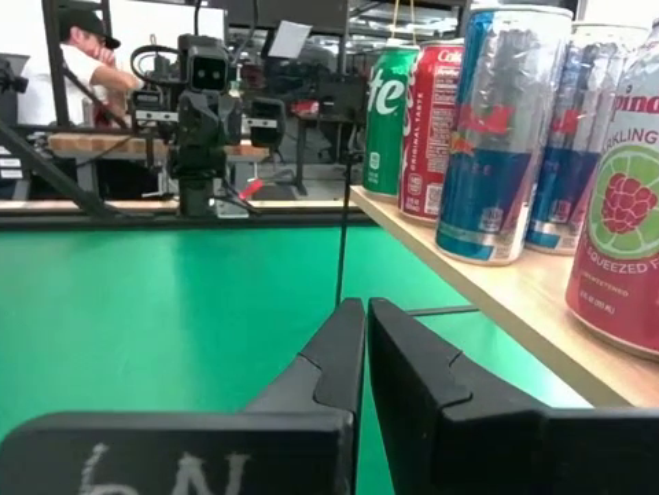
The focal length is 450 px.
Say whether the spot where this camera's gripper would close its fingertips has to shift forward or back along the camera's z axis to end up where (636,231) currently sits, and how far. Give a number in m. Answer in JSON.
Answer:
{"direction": "forward", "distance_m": 0.056}

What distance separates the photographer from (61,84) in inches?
96.45

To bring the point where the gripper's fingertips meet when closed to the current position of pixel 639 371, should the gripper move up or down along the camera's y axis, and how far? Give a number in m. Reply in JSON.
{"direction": "down", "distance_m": 0.030}

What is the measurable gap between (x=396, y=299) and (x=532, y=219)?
313 millimetres

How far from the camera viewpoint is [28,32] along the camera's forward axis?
2855 millimetres

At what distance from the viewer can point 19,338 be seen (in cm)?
44.5

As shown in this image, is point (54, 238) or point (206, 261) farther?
point (54, 238)

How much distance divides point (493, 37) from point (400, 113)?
0.123 m

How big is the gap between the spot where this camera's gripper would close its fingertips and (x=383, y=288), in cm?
51.7

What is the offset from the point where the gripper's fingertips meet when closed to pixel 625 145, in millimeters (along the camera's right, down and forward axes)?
(100, -56, 55)

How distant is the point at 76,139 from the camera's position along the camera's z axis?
2315 millimetres

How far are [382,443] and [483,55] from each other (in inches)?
10.89

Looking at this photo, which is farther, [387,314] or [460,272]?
[460,272]

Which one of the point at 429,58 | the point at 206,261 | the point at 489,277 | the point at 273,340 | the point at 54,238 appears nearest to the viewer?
the point at 489,277

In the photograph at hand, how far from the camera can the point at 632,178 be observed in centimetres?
16.4

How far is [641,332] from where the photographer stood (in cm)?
16.7

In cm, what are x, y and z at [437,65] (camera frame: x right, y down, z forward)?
(7.1, -12.0, 29.2)

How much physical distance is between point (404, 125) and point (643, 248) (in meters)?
0.202

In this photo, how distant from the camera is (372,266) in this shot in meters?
0.695

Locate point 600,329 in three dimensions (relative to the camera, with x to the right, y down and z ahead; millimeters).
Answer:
(111, 33, 181)

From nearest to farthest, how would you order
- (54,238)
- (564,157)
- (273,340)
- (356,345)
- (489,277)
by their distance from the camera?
(356,345) → (489,277) → (564,157) → (273,340) → (54,238)

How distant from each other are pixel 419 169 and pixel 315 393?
275mm

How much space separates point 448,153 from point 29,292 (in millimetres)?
527

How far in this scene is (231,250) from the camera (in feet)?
2.338

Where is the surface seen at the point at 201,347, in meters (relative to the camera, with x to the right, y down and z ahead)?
(-0.129, 0.100, 0.449)

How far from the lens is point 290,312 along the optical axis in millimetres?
531

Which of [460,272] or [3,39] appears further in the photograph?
[3,39]
